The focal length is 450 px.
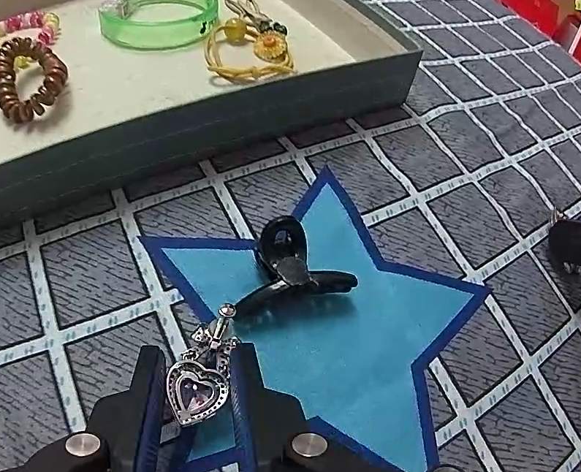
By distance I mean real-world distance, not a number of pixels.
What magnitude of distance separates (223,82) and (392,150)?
0.091 meters

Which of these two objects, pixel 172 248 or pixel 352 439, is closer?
pixel 352 439

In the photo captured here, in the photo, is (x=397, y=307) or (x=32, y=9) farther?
(x=32, y=9)

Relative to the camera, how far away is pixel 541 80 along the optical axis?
0.966 feet

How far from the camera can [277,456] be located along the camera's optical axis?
0.247ft

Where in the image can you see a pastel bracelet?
(11,34)

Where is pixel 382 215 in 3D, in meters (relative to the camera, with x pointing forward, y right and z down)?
(0.186, 0.039, -0.008)

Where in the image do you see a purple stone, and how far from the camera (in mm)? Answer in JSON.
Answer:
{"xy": [195, 392], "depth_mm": 124}

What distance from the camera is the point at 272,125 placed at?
19.3cm

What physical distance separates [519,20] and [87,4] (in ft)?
1.222

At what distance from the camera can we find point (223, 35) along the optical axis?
0.812 ft

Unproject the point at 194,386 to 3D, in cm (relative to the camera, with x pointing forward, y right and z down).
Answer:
(12.4, -2.7, 4.4)

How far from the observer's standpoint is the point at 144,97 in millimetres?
204

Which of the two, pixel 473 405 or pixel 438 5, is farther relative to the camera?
pixel 438 5

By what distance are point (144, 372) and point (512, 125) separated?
248 mm

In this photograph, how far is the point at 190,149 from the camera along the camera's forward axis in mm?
178

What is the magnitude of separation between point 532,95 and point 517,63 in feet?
0.140

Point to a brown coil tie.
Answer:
(31, 80)

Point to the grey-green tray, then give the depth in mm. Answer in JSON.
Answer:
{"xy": [120, 174], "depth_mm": 167}

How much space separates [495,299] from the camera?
0.563 feet

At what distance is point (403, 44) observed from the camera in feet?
0.716

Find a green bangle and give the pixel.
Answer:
(158,14)
